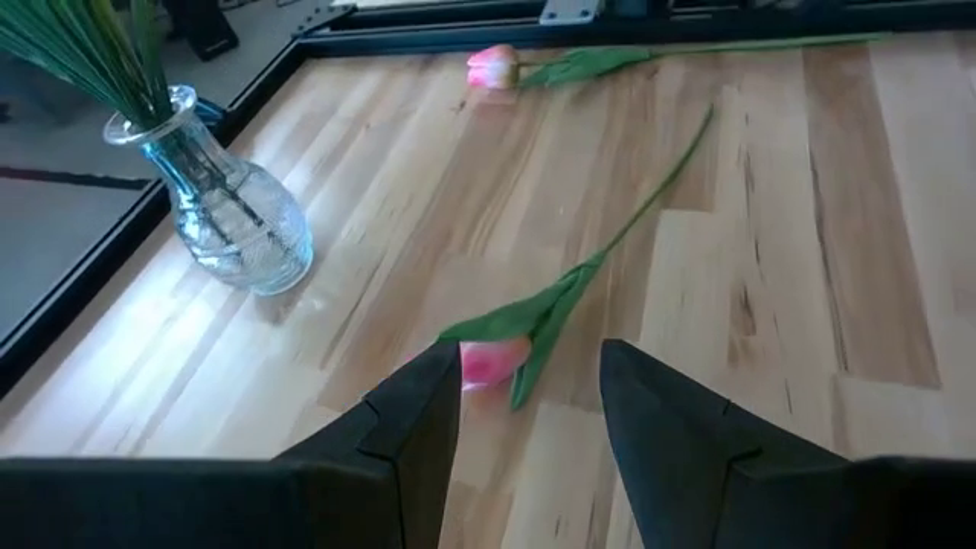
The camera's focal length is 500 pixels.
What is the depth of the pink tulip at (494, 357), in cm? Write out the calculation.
Real size: about 2.3 cm
Endpoints: (493, 342), (497, 385)
Size in the image = sqrt((497 - 493)^2 + (385 - 342)^2) = 43 px
Distance from the camera = focal length * real size / size in the image = 500 * 2.3 / 43 = 26.7 cm
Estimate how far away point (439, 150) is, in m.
0.41
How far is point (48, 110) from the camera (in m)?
2.90
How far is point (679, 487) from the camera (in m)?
0.07
